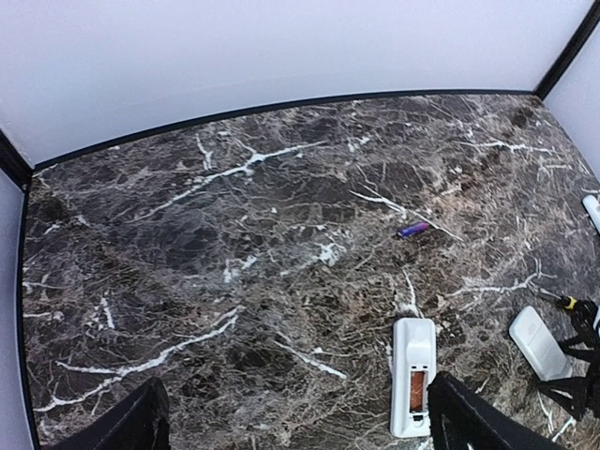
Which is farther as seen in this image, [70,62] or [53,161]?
[53,161]

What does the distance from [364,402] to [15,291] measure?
452mm

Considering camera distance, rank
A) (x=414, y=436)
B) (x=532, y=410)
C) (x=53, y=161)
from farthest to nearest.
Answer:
(x=53, y=161) > (x=532, y=410) > (x=414, y=436)

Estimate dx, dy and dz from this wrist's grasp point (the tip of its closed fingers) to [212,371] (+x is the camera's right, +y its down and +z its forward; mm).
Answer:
(-84, 95, 209)

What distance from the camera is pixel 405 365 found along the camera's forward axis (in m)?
0.30

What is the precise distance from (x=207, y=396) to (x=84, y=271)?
0.685 ft

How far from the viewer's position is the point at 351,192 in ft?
1.36

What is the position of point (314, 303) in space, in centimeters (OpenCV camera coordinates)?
(2.5, 8.4, 34.5)

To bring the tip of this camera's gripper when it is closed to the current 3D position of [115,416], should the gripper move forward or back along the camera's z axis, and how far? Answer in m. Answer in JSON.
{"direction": "back", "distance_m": 0.027}

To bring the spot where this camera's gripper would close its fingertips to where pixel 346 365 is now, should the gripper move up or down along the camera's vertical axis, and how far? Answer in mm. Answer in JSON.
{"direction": "down", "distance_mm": 93}

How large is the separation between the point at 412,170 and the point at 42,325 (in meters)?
0.54

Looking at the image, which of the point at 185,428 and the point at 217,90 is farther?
the point at 217,90

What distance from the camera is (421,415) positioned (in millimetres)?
274

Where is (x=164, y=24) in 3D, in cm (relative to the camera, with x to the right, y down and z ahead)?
(-15.7, -24.9, 32.2)

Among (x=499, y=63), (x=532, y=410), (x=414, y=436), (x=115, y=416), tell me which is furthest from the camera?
(x=499, y=63)

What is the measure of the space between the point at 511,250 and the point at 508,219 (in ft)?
0.18

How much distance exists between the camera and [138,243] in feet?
1.18

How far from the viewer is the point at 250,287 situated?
1.139ft

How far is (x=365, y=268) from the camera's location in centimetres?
36.8

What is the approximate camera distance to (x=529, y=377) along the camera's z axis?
1.026ft

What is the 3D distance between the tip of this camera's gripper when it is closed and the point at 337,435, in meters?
0.25

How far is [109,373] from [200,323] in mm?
121

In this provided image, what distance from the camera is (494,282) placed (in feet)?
1.22

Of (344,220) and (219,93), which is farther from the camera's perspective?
(219,93)

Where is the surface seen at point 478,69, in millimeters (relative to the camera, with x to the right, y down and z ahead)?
(395, -331, 546)

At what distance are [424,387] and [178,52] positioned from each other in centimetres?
49.9

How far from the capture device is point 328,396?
30.0 centimetres
